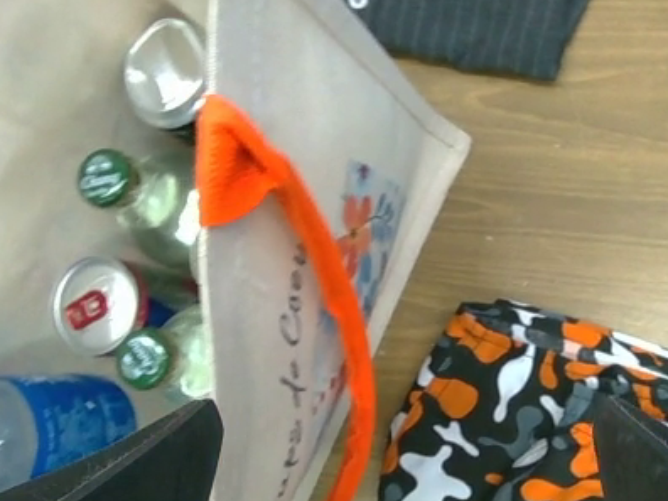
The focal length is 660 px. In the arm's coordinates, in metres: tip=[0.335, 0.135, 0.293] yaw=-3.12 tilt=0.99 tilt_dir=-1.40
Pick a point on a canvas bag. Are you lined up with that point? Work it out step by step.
Canvas bag: pixel (10, 21)
Going straight down, the gripper lands at: (514, 403)
Gap right in the picture ≈ -0.190 m
Gap up in the picture ≈ 0.163 m
Picture right, in the arm's axes = (cos(yaw), sin(yaw)) = (cos(-3.12), sin(-3.12)) = (-1.000, -0.022)
Picture up, in the arm's axes = (-sin(yaw), cos(yaw)) = (0.022, -1.000)
Move = gap right * picture right + gap up * picture up = -0.190 * (-1.000, -0.022) + 0.163 * (0.022, -1.000) = (0.194, -0.159) m
Goal = tip + move = (0.335, 0.135) + (0.194, -0.159) = (0.529, -0.024) m
Distance to move = sqrt(0.194^2 + (-0.159)^2) = 0.251 m
Lined up (within 0.02 m)? 0.251 >= 0.02, so no
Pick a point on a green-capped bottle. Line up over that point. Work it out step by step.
Green-capped bottle: pixel (167, 358)
Going straight down, the gripper lands at: (514, 403)
Gap right in the picture ≈ -0.135 m
Gap up in the picture ≈ 0.022 m
Picture right, in the arm's axes = (cos(yaw), sin(yaw)) = (cos(-3.12), sin(-3.12)) = (-1.000, -0.022)
Picture up, in the arm's axes = (-sin(yaw), cos(yaw)) = (0.022, -1.000)
Move = gap right * picture right + gap up * picture up = -0.135 * (-1.000, -0.022) + 0.022 * (0.022, -1.000) = (0.135, -0.019) m
Goal = tip + move = (0.335, 0.135) + (0.135, -0.019) = (0.470, 0.116) m
Distance to move = sqrt(0.135^2 + (-0.019)^2) = 0.136 m
Lined up to begin with (within 0.02 m)? 0.136 >= 0.02, so no
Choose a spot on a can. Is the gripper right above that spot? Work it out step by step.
Can: pixel (105, 299)
Going straight down, the gripper lands at: (514, 403)
Gap right in the picture ≈ -0.194 m
Gap up in the picture ≈ 0.055 m
Picture right, in the arm's axes = (cos(yaw), sin(yaw)) = (cos(-3.12), sin(-3.12)) = (-1.000, -0.022)
Picture up, in the arm's axes = (-sin(yaw), cos(yaw)) = (0.022, -1.000)
Move = gap right * picture right + gap up * picture up = -0.194 * (-1.000, -0.022) + 0.055 * (0.022, -1.000) = (0.195, -0.051) m
Goal = tip + move = (0.335, 0.135) + (0.195, -0.051) = (0.530, 0.084) m
Distance to move = sqrt(0.195^2 + (-0.051)^2) = 0.202 m
Lined up (within 0.02 m)? 0.202 >= 0.02, so no
